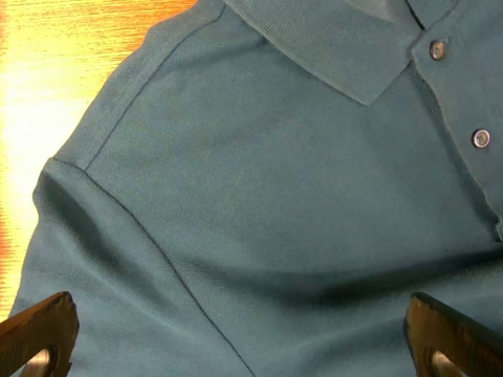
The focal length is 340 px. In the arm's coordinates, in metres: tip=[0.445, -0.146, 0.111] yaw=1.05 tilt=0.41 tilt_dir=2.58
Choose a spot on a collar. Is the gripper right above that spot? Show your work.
Collar: at (342, 41)
Spot straight below the gripper: (238, 238)
Offset right in the picture ~ 0.056 m
Offset up in the picture ~ 0.112 m
Picture right, in the arm's axes = (cos(yaw), sin(yaw)) = (cos(1.05), sin(1.05)) = (0.498, 0.867)
Picture up, in the arm's axes = (-sin(yaw), cos(yaw)) = (-0.867, 0.498)
Move = offset right * picture right + offset up * picture up = 0.056 * (0.498, 0.867) + 0.112 * (-0.867, 0.498) = (-0.069, 0.104) m
New position = tip + move = (0.445, -0.146) + (-0.069, 0.104) = (0.376, -0.042) m
Length of the move = sqrt((-0.069)**2 + 0.104**2) = 0.125 m
Lined up (within 0.02 m)? 0.125 >= 0.02, so no
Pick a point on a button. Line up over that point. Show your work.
Button: at (481, 135)
Spot straight below the gripper: (238, 238)
Offset right in the picture ~ 0.134 m
Offset up in the picture ~ 0.061 m
Picture right, in the arm's axes = (cos(yaw), sin(yaw)) = (cos(1.05), sin(1.05)) = (0.498, 0.867)
Picture up, in the arm's axes = (-sin(yaw), cos(yaw)) = (-0.867, 0.498)
Move = offset right * picture right + offset up * picture up = 0.134 * (0.498, 0.867) + 0.061 * (-0.867, 0.498) = (0.014, 0.147) m
New position = tip + move = (0.445, -0.146) + (0.014, 0.147) = (0.459, 0.001) m
Length of the move = sqrt(0.014**2 + 0.147**2) = 0.148 m
Lined up already (within 0.02 m)? 0.148 >= 0.02, so no
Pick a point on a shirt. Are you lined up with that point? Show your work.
Shirt: at (311, 168)
Spot straight below the gripper: (238, 238)
Offset right in the picture ~ 0.042 m
Offset up in the picture ~ 0.041 m
Picture right, in the arm's axes = (cos(yaw), sin(yaw)) = (cos(1.05), sin(1.05)) = (0.498, 0.867)
Picture up, in the arm's axes = (-sin(yaw), cos(yaw)) = (-0.867, 0.498)
Move = offset right * picture right + offset up * picture up = 0.042 * (0.498, 0.867) + 0.041 * (-0.867, 0.498) = (-0.015, 0.057) m
New position = tip + move = (0.445, -0.146) + (-0.015, 0.057) = (0.430, -0.089) m
Length of the move = sqrt((-0.015)**2 + 0.057**2) = 0.059 m
Lined up (within 0.02 m)? 0.059 >= 0.02, so no
